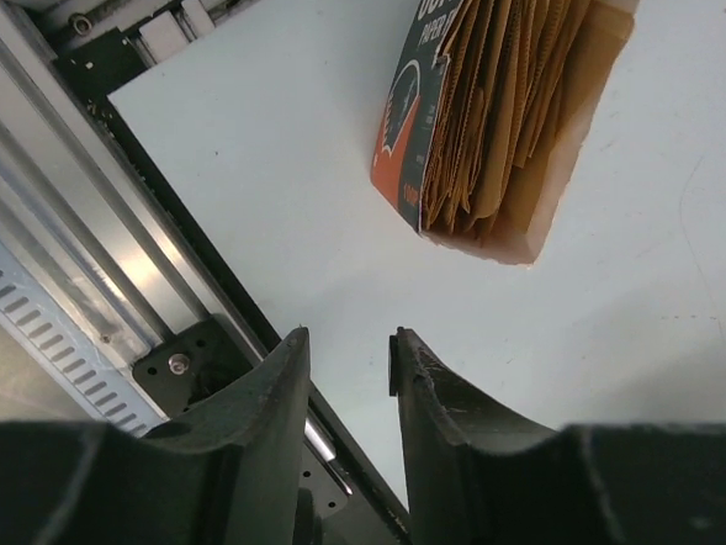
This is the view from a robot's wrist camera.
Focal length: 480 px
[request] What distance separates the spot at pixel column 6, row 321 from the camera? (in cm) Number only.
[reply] 31.0
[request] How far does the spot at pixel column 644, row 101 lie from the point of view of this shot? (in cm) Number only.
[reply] 32.4
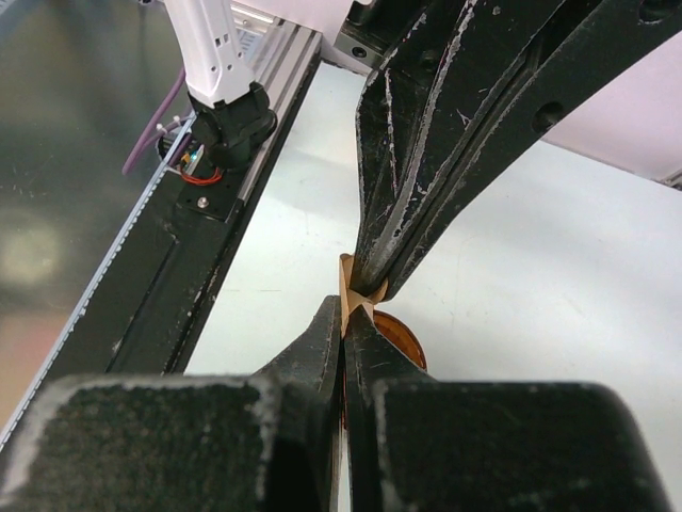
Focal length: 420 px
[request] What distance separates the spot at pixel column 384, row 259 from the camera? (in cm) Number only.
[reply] 13.7
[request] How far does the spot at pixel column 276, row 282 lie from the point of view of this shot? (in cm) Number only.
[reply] 54.9
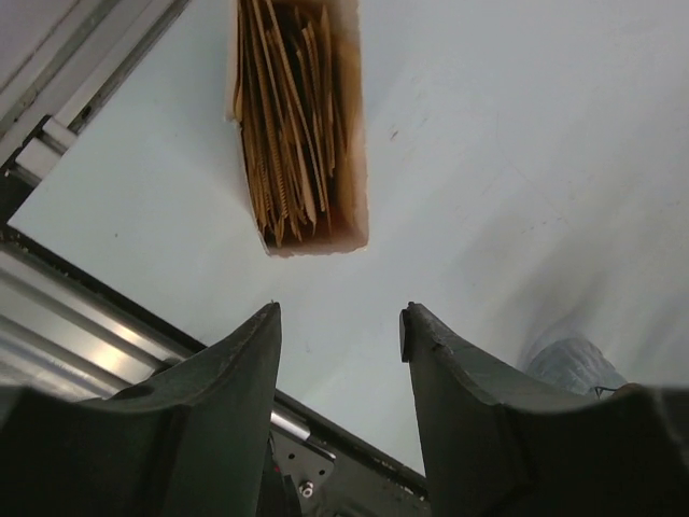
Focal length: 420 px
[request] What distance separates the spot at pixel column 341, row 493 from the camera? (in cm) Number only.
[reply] 43.8
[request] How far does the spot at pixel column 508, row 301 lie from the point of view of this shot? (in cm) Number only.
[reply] 44.1
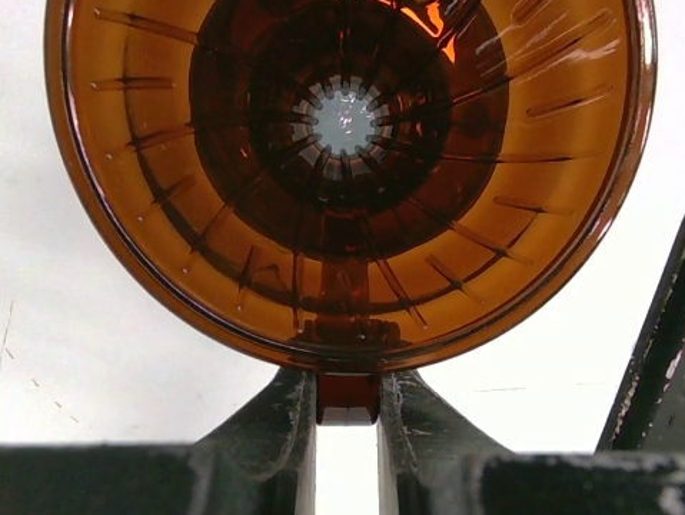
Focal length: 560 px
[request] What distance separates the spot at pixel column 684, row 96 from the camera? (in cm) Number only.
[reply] 26.8
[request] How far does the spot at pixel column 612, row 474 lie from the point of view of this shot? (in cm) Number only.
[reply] 3.3
